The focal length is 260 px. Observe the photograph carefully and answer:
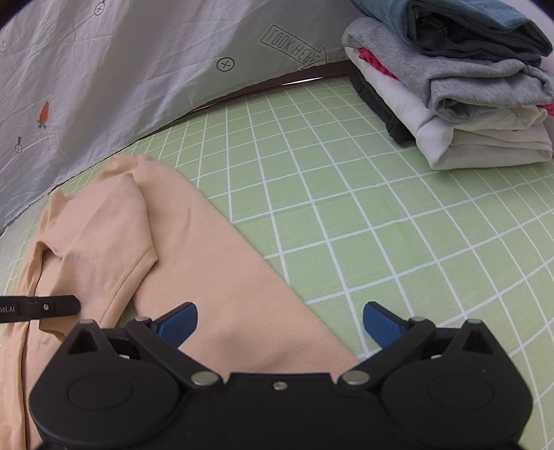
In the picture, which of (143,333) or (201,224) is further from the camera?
(201,224)

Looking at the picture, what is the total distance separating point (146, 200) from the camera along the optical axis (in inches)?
10.98

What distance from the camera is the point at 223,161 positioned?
30.9 centimetres

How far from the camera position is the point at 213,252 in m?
0.219

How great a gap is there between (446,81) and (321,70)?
0.347m

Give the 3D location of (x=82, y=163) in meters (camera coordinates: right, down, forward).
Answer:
(-0.461, -0.176, 0.442)

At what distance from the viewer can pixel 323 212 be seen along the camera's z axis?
22.4cm

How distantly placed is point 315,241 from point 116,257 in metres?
0.177

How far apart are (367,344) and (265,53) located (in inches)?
17.46

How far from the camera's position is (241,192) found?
0.862ft

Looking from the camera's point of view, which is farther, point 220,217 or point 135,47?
point 135,47

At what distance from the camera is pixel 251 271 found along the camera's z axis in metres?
0.200

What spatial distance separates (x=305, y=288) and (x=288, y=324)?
30mm

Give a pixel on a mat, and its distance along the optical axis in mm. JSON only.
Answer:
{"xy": [248, 155], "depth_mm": 305}

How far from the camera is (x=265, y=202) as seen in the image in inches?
9.68

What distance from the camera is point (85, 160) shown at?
0.441 metres

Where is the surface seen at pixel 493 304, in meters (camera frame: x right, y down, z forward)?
(0.157, 0.048, 0.140)

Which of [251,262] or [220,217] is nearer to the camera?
[251,262]
